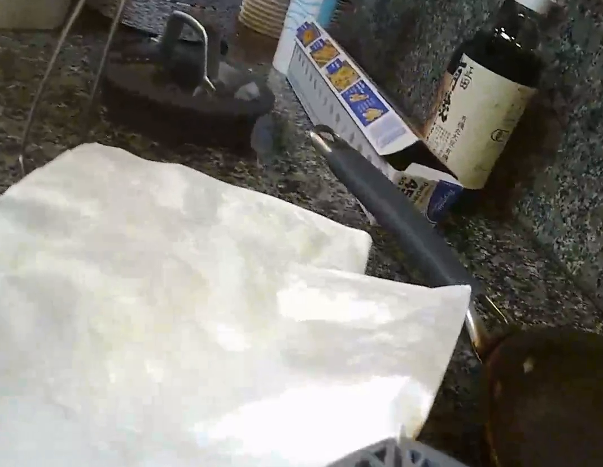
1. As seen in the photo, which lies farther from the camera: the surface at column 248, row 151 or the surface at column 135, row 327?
surface at column 248, row 151
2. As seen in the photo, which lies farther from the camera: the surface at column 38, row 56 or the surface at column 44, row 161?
surface at column 38, row 56
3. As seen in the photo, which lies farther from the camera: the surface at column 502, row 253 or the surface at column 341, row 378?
surface at column 502, row 253
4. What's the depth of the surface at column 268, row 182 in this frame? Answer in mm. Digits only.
440
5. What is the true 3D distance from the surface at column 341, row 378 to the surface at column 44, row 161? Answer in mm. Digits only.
274
